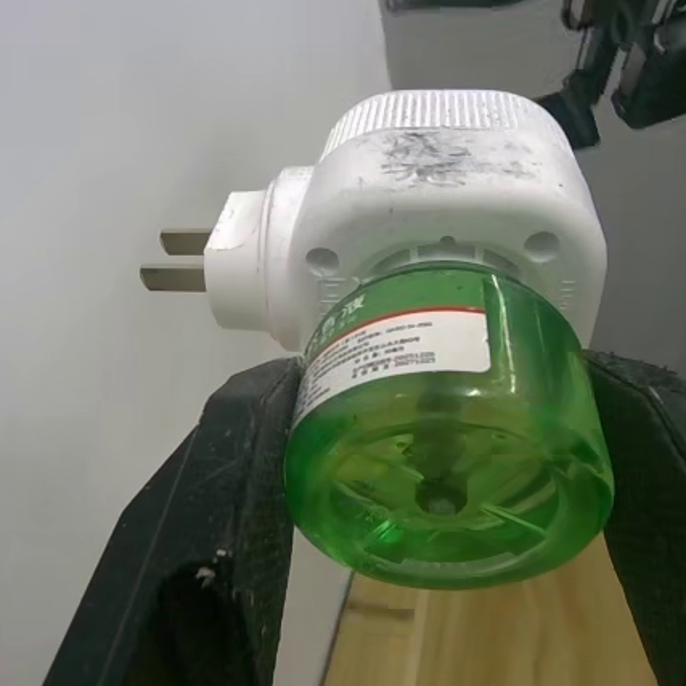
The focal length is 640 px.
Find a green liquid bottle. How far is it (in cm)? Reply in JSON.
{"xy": [447, 463], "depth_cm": 7.5}
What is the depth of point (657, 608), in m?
0.071
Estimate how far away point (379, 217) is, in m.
0.090
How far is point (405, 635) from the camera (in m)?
0.373
